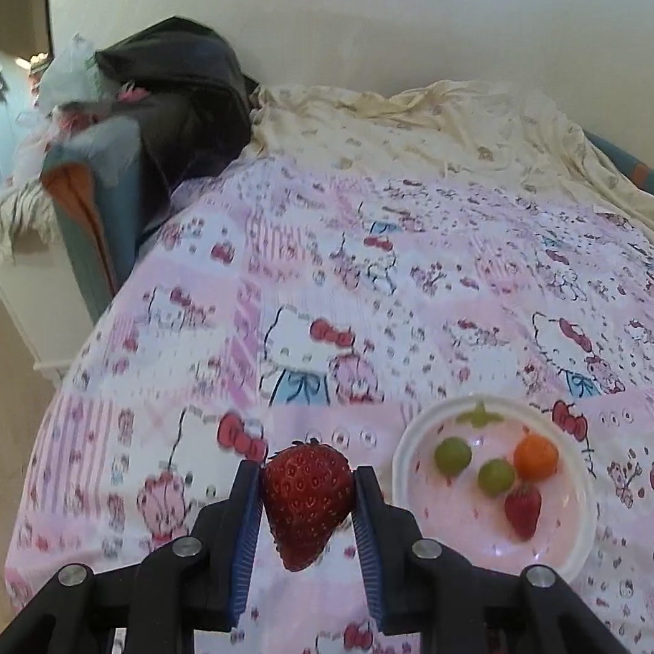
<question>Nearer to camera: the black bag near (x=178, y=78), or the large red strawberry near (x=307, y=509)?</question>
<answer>The large red strawberry is in front.</answer>
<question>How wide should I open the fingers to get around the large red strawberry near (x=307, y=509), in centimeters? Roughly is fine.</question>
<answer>That'd be about 3cm.</answer>
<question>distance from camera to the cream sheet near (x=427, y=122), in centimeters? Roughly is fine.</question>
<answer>106cm, roughly.</answer>
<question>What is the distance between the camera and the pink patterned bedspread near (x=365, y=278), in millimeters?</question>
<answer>It's roughly 457mm from the lens.</answer>
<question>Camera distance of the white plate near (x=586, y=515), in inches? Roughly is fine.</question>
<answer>It's about 10in away.</answer>
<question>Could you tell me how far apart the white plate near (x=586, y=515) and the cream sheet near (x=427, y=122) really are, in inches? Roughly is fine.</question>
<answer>Estimated: 51in.</answer>
